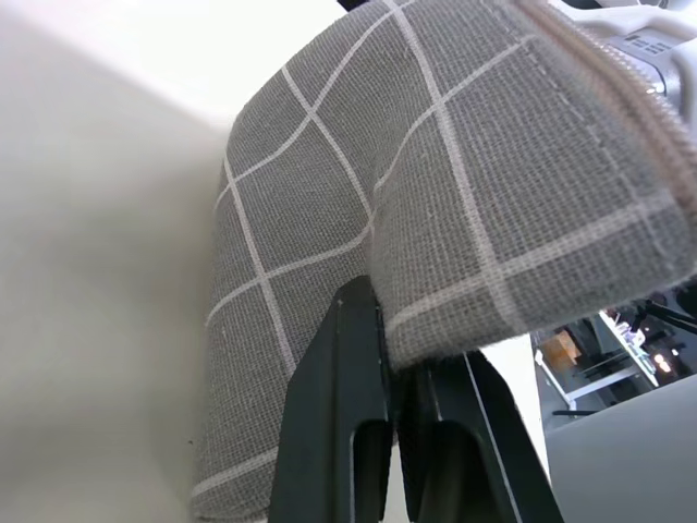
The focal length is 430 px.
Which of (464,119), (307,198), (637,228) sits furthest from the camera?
(307,198)

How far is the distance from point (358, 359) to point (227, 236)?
0.08m

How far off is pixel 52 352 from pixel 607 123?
116mm

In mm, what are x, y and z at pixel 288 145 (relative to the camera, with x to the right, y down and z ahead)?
(-18, -35, 127)

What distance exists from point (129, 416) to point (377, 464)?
0.205ft

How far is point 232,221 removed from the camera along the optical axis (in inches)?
5.00

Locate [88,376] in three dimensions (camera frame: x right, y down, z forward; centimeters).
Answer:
(-5.9, 2.6, 9.6)

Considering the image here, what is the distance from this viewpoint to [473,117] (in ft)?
0.25

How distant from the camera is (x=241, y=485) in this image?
0.277 feet

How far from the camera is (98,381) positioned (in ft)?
0.32

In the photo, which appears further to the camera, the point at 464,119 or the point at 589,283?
the point at 464,119

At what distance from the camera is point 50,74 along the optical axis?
0.451 ft

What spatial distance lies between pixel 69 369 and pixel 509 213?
0.10 metres

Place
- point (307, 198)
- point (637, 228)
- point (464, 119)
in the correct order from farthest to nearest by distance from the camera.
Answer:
point (307, 198) > point (464, 119) > point (637, 228)

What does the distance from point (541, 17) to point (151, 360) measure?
0.364 ft

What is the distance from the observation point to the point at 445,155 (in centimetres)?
7.5

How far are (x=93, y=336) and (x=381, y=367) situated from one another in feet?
0.25

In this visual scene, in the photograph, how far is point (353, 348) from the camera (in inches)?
2.48

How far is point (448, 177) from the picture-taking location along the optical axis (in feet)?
0.24

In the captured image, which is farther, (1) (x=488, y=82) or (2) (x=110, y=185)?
(2) (x=110, y=185)

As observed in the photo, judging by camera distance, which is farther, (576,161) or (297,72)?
(297,72)

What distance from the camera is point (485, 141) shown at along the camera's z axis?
72 millimetres

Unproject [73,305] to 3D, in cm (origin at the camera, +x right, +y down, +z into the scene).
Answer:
(-6.6, 1.0, 10.3)
